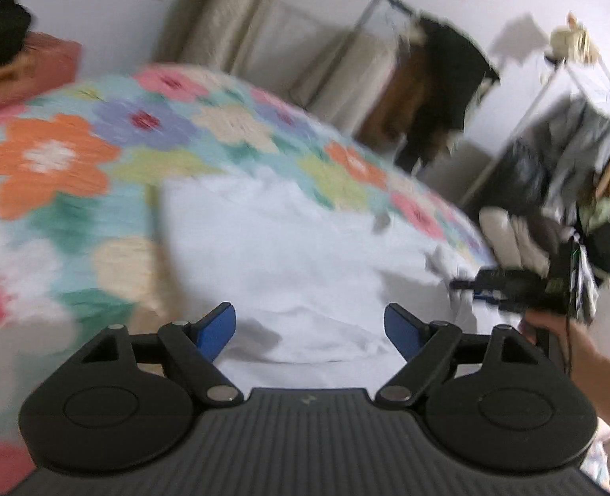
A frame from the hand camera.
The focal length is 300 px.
The floral bedspread @ x=65, y=152 sits 22 cm from the camera.
Along the camera's viewing axis, point x=267, y=213 is 32 cm out.
The white garment @ x=272, y=251 is at a depth of 27 cm.
